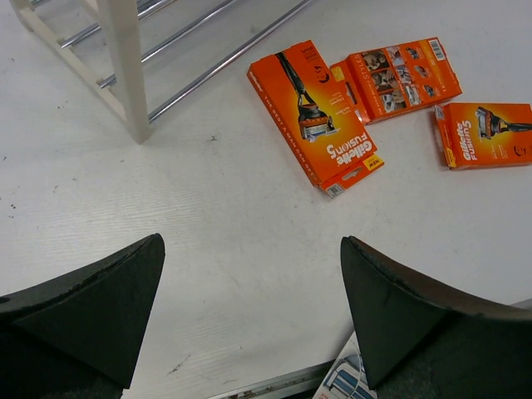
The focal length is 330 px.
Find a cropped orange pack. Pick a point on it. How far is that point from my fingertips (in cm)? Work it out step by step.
Where the fingertips would meet: pixel (253, 240), depth ≈ 14.9 cm
Cropped orange pack: pixel (394, 81), depth ≈ 46.2 cm
Forward = object depth - fingertip depth = 46.2 - 14.9 = 31.3 cm
Right of the fingertips ≈ 19.0 cm
Down from the fingertips ≈ -19.1 cm
Distance = √(forward² + right² + down²) = √(31.3² + 19.0² + (-19.1)²) = 41.3 cm
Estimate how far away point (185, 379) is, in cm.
34.0
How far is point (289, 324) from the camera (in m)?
0.381
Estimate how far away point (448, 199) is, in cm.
48.3
